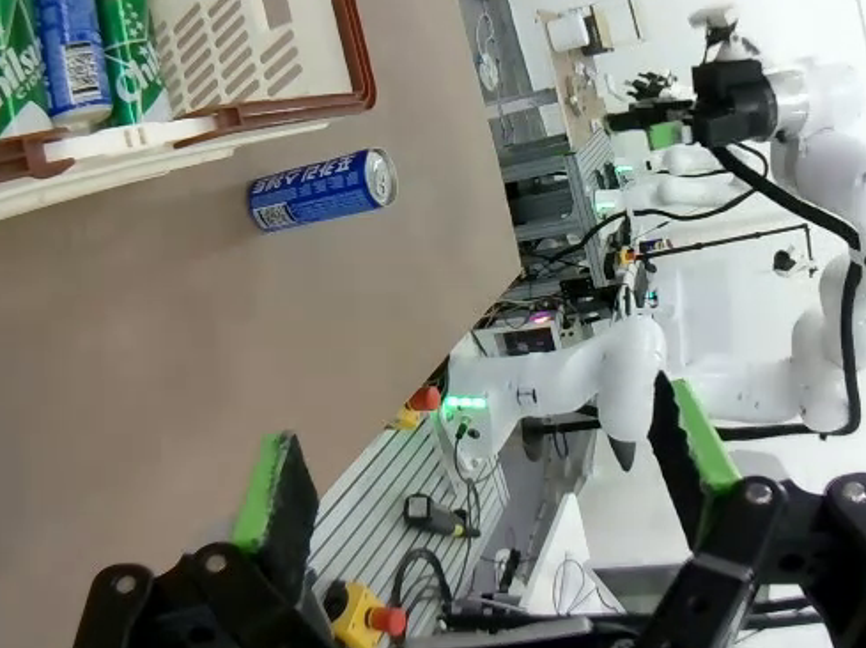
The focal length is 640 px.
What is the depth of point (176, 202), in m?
0.489
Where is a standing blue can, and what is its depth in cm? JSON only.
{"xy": [323, 186], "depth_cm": 53.6}
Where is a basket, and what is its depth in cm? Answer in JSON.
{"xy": [323, 23], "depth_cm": 38.1}
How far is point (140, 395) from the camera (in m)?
0.427
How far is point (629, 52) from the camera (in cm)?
411.0
